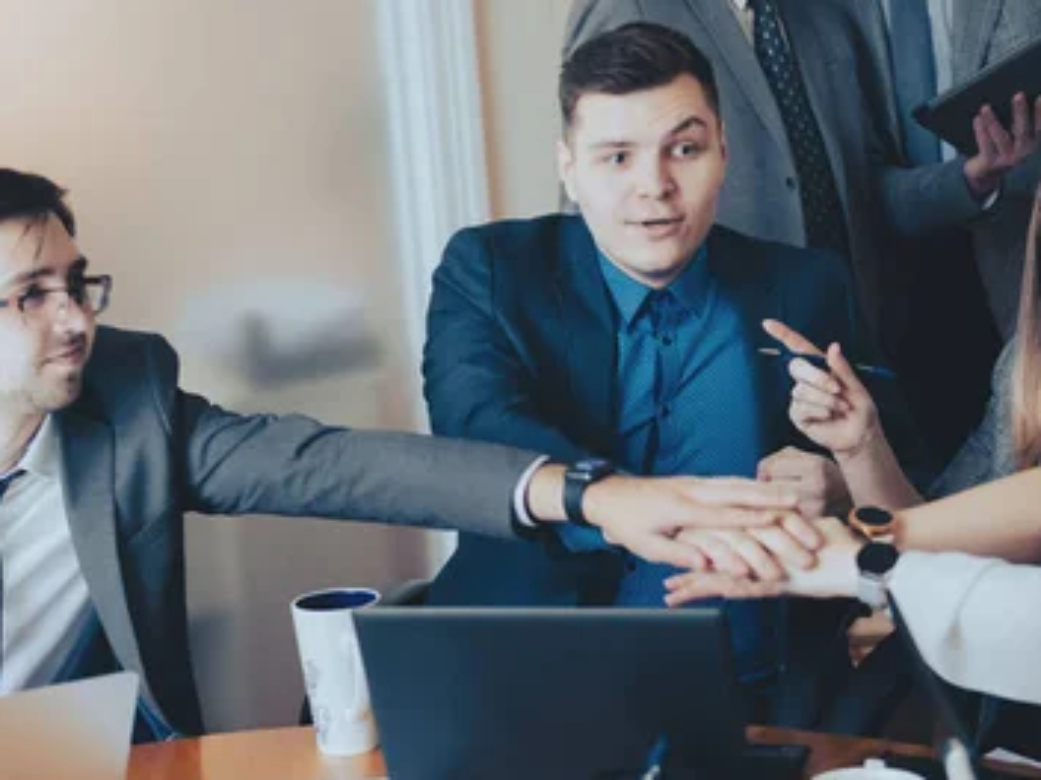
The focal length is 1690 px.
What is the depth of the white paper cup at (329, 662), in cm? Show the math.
Edges: (334, 587), (334, 758)
True size ≈ 16.6 cm
Apparent size = 758 − 587 = 171 px
Depth = focal length × true size / apparent size = 1690 × 16.6 / 171 = 164.1 cm
